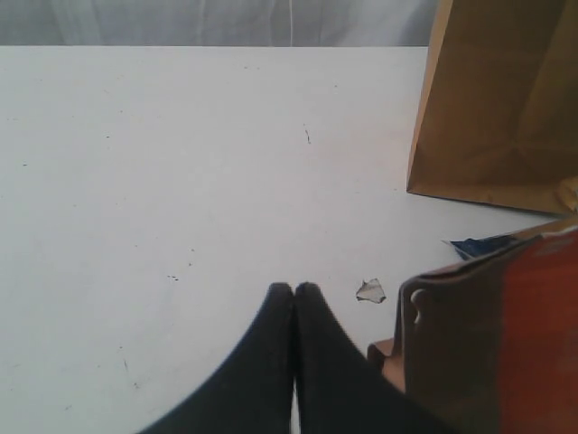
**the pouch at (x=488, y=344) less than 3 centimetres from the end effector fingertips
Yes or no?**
No.

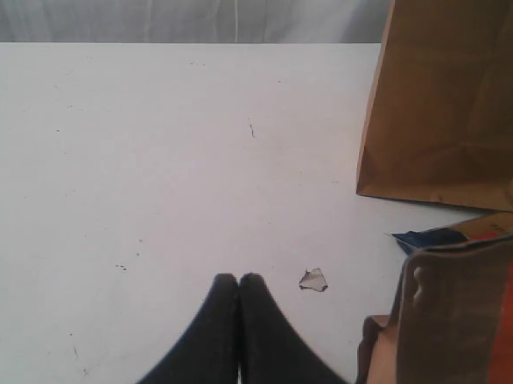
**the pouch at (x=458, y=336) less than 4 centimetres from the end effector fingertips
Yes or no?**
No.

